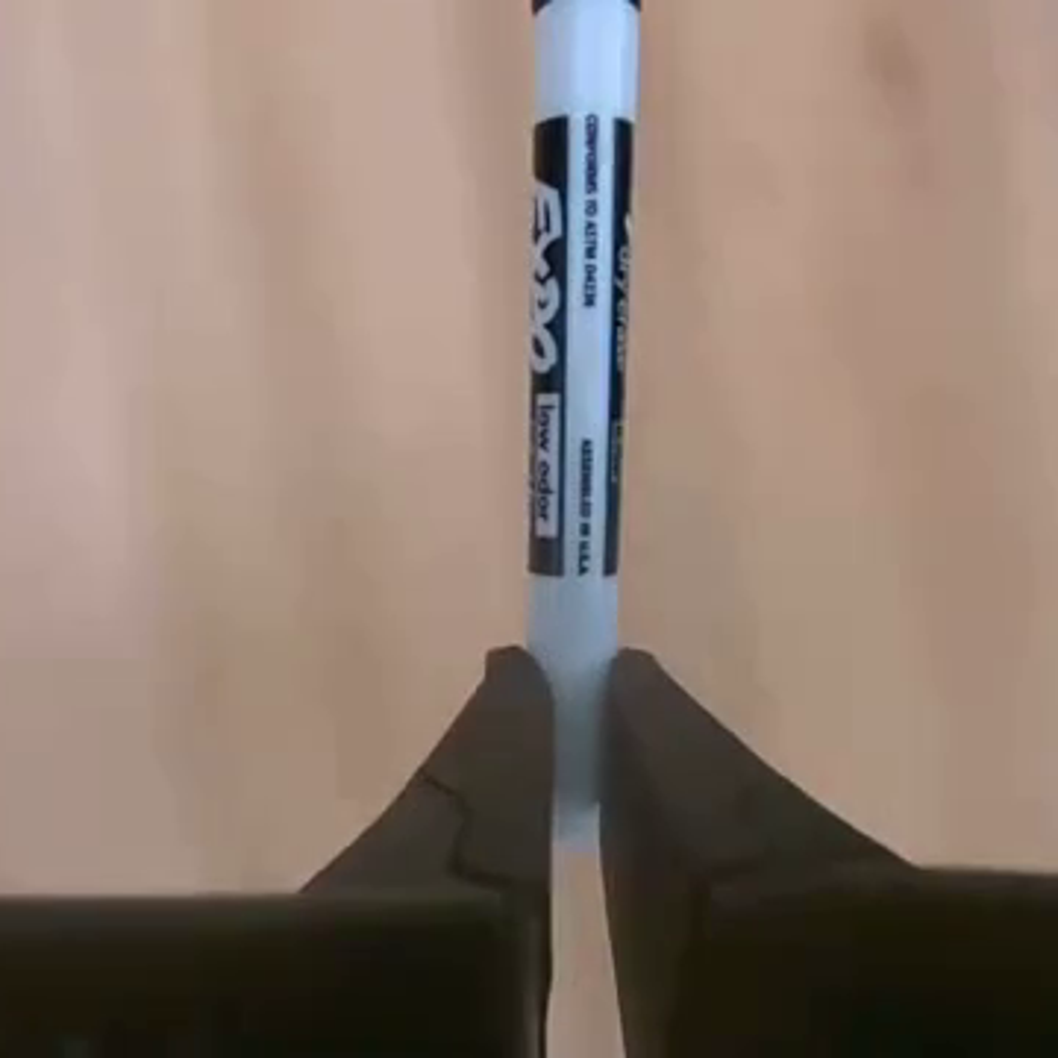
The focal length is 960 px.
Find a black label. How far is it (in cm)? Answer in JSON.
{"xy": [551, 133], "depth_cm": 9.5}
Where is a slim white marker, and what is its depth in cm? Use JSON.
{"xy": [565, 509], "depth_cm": 9.8}
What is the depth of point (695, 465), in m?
0.15
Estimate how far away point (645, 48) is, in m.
0.15
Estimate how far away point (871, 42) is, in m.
0.15
